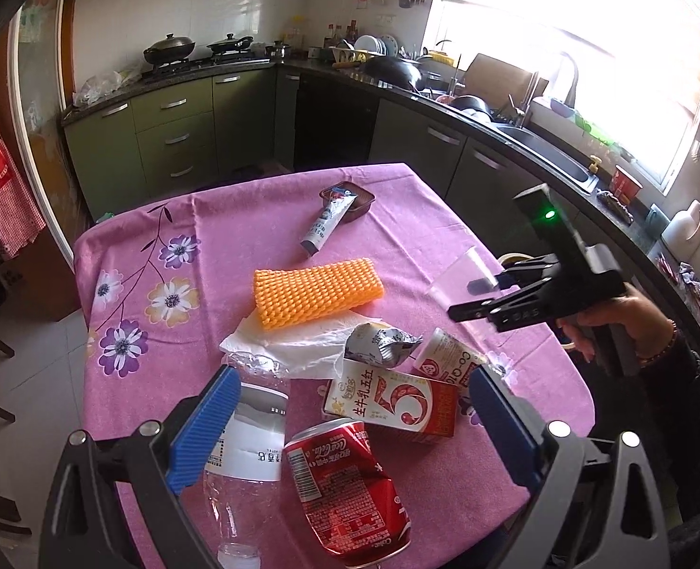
Identify whichever of the crushed Coca-Cola can located at [350, 493] and the milk carton located at [395, 403] lies farther from the camera.
the milk carton
What's the z-distance of the spot at pixel [177, 270] from the camera?
32.9 cm
Could you work out the distance between the crushed Coca-Cola can located at [350, 493] and the milk carton located at [395, 403]?
8.8 cm
what is distance of the spot at pixel [204, 157] to the camera
148.8 cm
